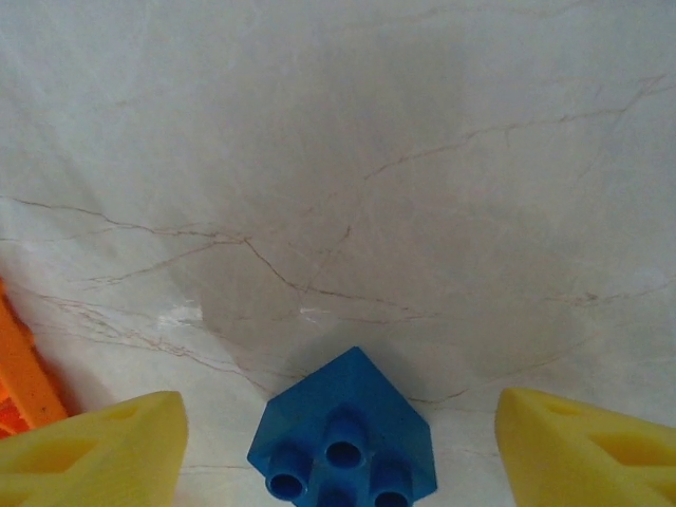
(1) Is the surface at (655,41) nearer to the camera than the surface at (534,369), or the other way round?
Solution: The surface at (655,41) is nearer the lens.
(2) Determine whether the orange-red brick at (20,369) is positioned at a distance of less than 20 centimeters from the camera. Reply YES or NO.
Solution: YES
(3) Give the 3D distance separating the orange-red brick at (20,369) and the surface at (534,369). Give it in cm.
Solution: About 12.8 centimeters.
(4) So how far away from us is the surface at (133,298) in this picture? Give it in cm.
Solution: I'd say 10.5 centimeters.
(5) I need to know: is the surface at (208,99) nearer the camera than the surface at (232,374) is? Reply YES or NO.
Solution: YES
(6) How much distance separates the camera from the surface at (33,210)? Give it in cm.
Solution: It's 9.9 centimeters away.
